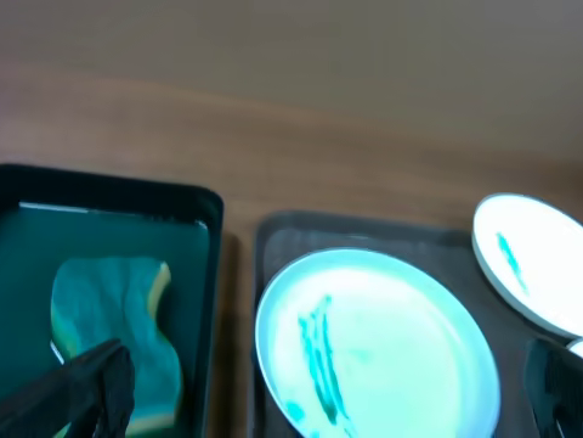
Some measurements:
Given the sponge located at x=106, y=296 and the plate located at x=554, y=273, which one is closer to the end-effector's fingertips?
sponge

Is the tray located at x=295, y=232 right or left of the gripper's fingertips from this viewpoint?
left

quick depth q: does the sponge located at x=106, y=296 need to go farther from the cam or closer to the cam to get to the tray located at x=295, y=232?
farther

